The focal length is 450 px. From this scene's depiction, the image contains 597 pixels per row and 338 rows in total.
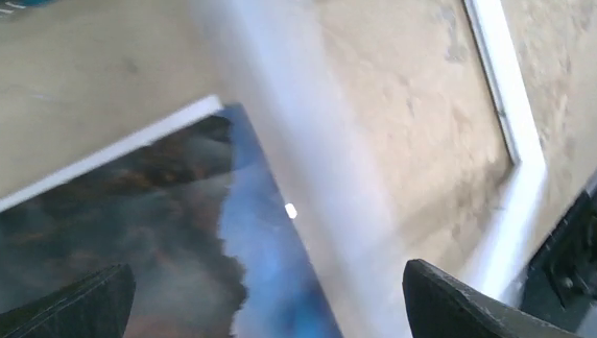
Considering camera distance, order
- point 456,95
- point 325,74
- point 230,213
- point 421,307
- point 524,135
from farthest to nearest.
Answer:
point 524,135 → point 456,95 → point 325,74 → point 230,213 → point 421,307

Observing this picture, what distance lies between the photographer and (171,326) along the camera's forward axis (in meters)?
0.28

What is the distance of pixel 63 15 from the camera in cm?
25.1

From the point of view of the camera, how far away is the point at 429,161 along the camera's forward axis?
1.351 ft

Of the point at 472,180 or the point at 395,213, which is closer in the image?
the point at 395,213

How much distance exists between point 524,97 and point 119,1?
41.9 centimetres

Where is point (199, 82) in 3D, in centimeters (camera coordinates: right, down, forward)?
(-6.4, -5.6, 29.4)

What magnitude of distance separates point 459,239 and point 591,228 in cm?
22.0

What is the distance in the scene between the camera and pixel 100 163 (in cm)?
25.7

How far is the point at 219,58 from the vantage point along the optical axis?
302 mm

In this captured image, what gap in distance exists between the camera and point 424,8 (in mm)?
411

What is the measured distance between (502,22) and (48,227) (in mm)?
459

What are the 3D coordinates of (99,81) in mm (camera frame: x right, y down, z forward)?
(-115, -50, 260)

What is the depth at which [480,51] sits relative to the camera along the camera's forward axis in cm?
45.5

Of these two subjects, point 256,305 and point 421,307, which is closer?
point 421,307

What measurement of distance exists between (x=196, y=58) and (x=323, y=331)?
0.22 metres

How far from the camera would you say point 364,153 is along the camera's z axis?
370 millimetres

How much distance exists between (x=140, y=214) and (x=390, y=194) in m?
0.21

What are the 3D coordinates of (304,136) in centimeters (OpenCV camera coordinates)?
(0.4, -2.4, 33.7)

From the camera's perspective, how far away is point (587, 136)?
1.873 feet

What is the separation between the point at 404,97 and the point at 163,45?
0.689 ft

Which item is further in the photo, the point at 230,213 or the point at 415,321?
the point at 230,213

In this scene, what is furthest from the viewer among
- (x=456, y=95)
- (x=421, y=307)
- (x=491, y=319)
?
(x=456, y=95)
